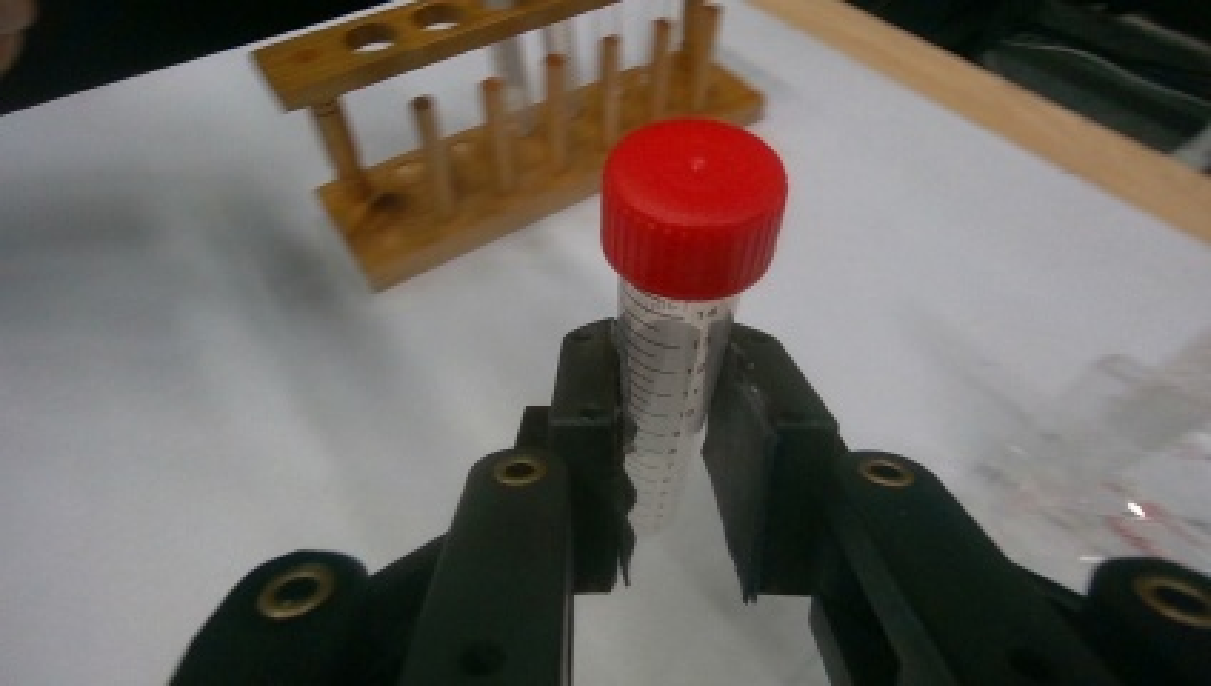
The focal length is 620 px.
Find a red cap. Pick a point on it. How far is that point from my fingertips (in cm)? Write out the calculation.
Where the fingertips would meet: pixel (653, 390), depth ≈ 11.2 cm
Red cap: pixel (695, 175), depth ≈ 6.4 cm
Forward = object depth - fingertip depth = 6.4 - 11.2 = -4.8 cm
Right of the fingertips ≈ 0.1 cm
Down from the fingertips ≈ -2.6 cm
Straight-line distance = sqrt(forward^2 + right^2 + down^2) = sqrt((-4.8)^2 + 0.1^2 + (-2.6)^2) = 5.5 cm
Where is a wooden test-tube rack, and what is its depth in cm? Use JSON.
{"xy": [421, 207], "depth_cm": 29.3}
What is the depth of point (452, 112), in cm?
36.2
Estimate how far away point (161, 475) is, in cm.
22.8
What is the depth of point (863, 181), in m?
0.331
